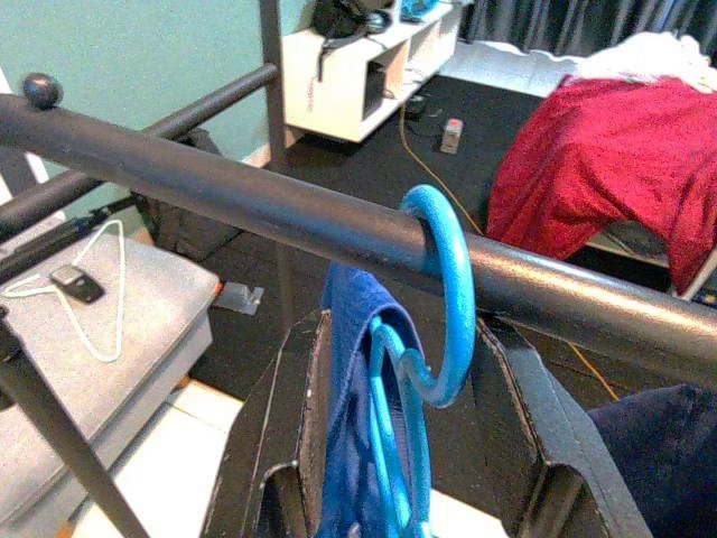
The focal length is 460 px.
So how far away from us is the point at <601, 349> in this picture? -> Depth: 9.5 cm.
What is the depth value of the point at <130, 204>? -> Estimated at 103.8 cm.
What's the camera's distance to the point at <593, 222>? -> That's 113.9 cm.
